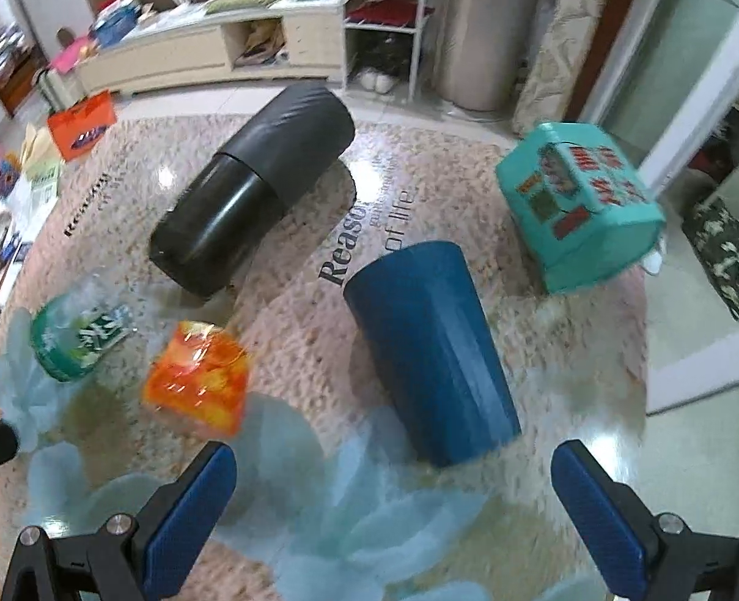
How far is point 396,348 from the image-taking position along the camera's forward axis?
0.191 m

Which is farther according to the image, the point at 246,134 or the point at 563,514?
the point at 246,134

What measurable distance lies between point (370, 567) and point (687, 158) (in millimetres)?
998

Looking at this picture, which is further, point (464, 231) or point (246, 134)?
point (464, 231)

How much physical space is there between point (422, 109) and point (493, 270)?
57.25 inches

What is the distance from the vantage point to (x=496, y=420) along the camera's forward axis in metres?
0.174

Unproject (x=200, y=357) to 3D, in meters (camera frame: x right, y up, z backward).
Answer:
(-0.094, -0.029, -0.190)

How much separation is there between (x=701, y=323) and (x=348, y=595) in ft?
5.233

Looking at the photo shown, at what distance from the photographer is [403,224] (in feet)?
0.961

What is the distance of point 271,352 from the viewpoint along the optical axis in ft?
0.826

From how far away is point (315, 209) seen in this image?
30.2cm

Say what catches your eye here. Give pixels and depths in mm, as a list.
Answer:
- green container (78, 335): 207 mm
- teal box (579, 202): 192 mm
- dark blue ribbed cup (432, 350): 184 mm

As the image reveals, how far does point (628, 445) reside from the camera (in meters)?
0.213

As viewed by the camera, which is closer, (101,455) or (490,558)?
(490,558)

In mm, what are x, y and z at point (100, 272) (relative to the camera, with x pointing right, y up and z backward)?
(-255, 32, -288)

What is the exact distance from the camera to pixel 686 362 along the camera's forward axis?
511 millimetres

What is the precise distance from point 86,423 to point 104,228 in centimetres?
19.3

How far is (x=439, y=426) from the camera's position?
7.02 inches
